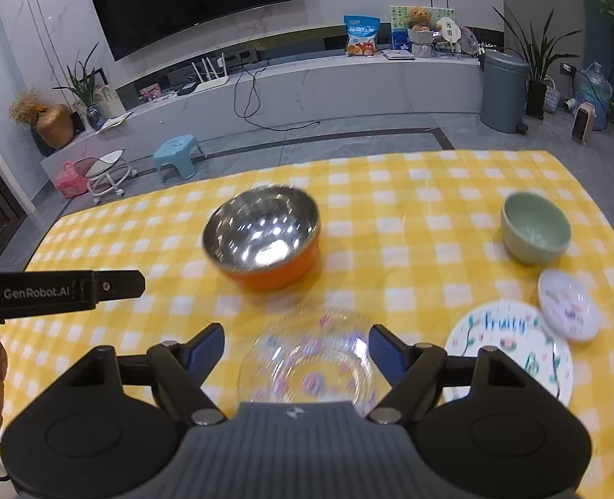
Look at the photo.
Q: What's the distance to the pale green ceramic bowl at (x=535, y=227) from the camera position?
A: Approximately 30.3 centimeters
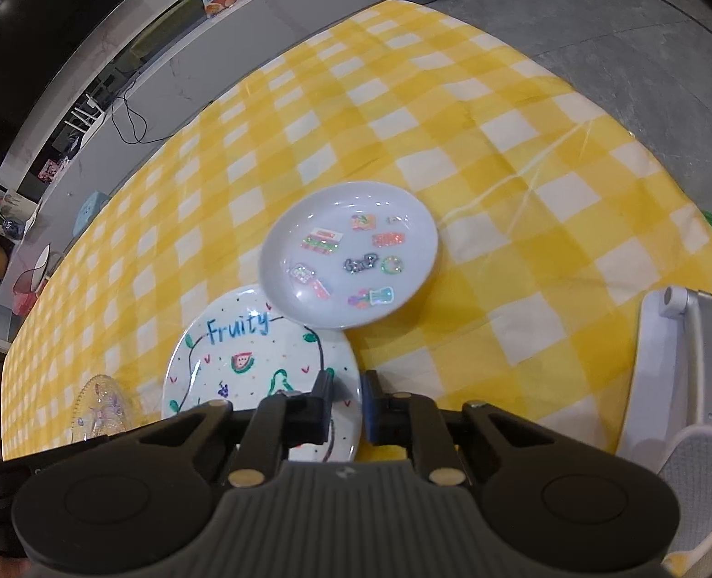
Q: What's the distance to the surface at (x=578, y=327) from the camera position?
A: Approximately 13.5 centimeters
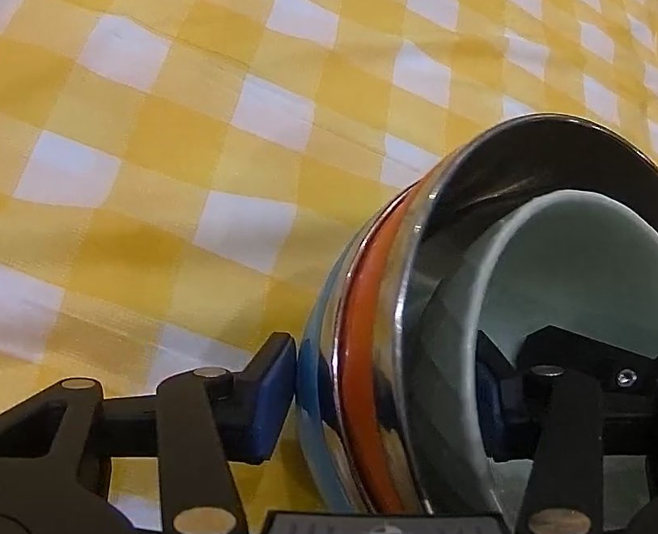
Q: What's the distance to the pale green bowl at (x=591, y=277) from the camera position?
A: Approximately 16.4 centimeters
